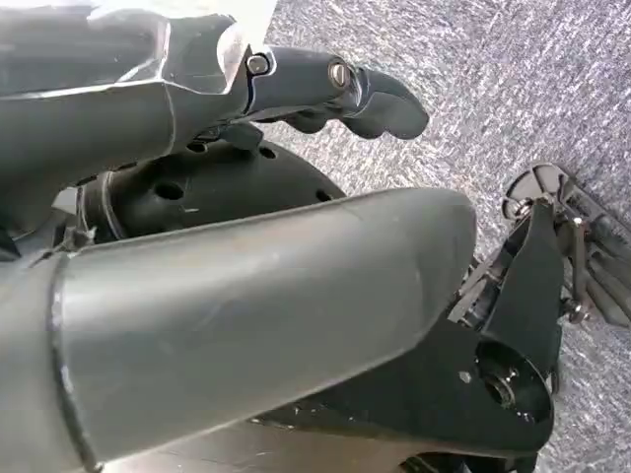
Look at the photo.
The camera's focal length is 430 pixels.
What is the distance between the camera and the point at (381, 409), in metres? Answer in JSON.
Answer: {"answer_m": 0.174}
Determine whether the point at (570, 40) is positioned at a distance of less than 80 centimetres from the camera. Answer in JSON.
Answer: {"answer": true}
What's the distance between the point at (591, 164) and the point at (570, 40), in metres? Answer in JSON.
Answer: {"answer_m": 0.144}
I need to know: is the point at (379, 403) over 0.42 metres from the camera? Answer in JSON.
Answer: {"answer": false}
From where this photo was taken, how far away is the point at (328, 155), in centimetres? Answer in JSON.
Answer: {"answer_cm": 80.8}
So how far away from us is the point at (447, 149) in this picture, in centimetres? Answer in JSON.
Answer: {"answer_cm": 62.3}
